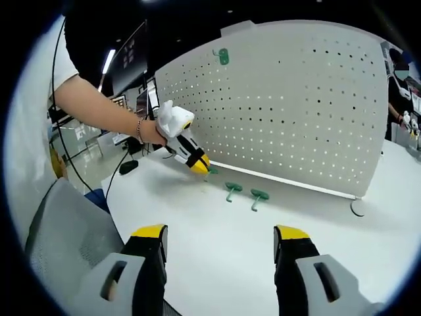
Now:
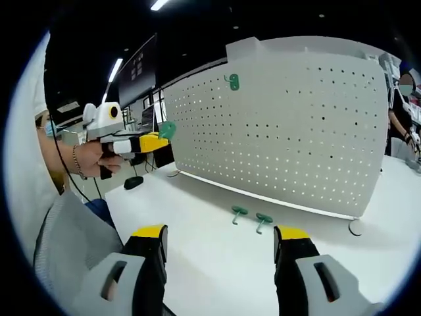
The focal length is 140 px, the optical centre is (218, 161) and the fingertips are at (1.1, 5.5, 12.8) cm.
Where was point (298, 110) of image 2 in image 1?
[292, 90]
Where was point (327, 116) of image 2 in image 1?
[323, 99]
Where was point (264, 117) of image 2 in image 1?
[257, 99]
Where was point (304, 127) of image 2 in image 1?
[299, 109]
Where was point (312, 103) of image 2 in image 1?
[307, 83]
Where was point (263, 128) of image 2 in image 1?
[256, 111]
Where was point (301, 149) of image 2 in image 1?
[296, 132]
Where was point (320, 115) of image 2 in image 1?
[315, 98]
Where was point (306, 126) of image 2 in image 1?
[300, 109]
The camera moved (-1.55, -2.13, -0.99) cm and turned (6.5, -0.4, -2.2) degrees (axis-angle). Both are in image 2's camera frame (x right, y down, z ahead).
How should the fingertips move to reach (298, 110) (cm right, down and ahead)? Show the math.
Same point in image 1: (292, 90)
Lens distortion: too large to triangulate
Estimated depth: about 24.0 cm
Right of the camera: about 16.6 cm
Down from the camera: about -10.7 cm
From the fingertips = (right, down, depth) - fingertips = (16.6, -10.7, 24.0) - (1.1, 5.5, 12.8) = (15.5, -16.2, 11.2) cm
Would closing now pinch that exact spot? no
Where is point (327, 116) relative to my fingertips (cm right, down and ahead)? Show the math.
Same point in image 1: (323, 99)
Lens distortion: too large to triangulate
Estimated depth: about 20.2 cm
Right of the camera: about 21.8 cm
Down from the camera: about -9.1 cm
From the fingertips = (right, down, depth) - fingertips = (21.8, -9.1, 20.2) - (1.1, 5.5, 12.8) = (20.7, -14.6, 7.4) cm
Would closing now pinch that exact spot? no
